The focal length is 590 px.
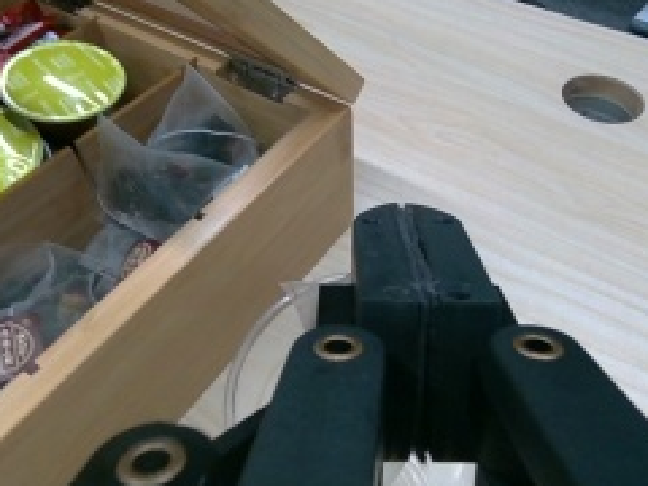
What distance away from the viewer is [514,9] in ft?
1.40

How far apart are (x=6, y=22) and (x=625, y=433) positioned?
32.4 cm

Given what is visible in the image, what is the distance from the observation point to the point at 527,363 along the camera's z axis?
68mm

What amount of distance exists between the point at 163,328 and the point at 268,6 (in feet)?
0.36

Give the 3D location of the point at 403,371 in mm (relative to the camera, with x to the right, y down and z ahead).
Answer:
(11, 17, 81)

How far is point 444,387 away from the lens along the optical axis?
8.1 cm

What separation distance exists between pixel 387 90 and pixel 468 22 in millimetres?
102

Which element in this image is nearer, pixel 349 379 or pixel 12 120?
pixel 349 379

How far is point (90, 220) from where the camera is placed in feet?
0.83

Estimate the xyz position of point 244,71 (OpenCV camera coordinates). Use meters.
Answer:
(-0.036, -0.078, 0.264)

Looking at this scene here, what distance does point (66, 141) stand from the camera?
0.26 m

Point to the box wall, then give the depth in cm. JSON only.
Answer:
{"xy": [171, 325], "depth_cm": 20.6}

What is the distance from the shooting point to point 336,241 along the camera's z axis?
293 mm

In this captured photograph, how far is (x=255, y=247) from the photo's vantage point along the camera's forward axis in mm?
228

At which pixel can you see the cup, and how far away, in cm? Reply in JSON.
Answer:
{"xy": [271, 349], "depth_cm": 25.8}

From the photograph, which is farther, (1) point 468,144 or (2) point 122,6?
(1) point 468,144

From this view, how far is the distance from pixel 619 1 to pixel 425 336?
1.86 metres

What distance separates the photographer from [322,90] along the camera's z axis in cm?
23.8

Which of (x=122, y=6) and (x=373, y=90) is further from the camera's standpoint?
(x=373, y=90)
